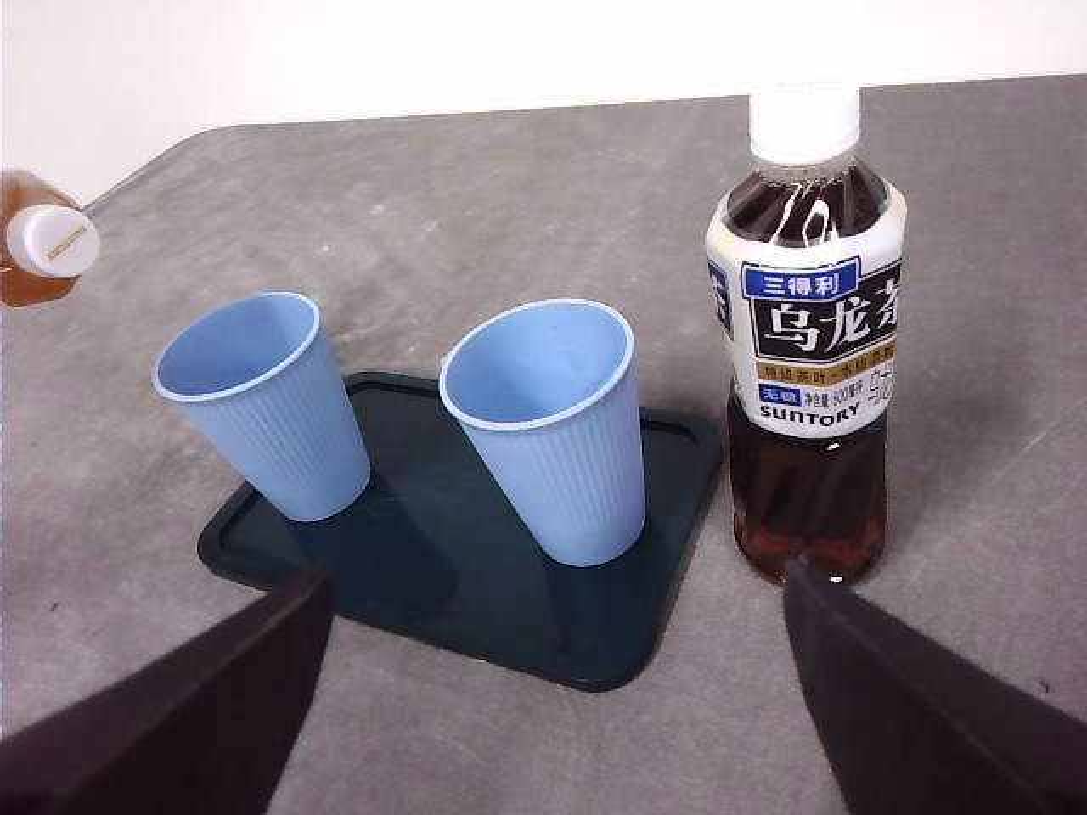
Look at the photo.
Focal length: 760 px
Input: Towing the bottle at (x=805, y=238) and the cup away from the lens together, is the bottle at (x=805, y=238) the trailing one?
Output: yes
Input: In a horizontally mirrored copy of this shot, the bottle at (x=805, y=238) sits on which side of the cup, left or right?
Output: left
Input: If the cup's image x-coordinate (increasing rightward) were mistakenly reported using the bottle at (x=805, y=238)'s, would the value be too large or too small?
Output: too large
Input: If the bottle at (x=805, y=238) and the cup swapped places, would the bottle at (x=805, y=238) end up farther from the camera than it is now?
Output: yes
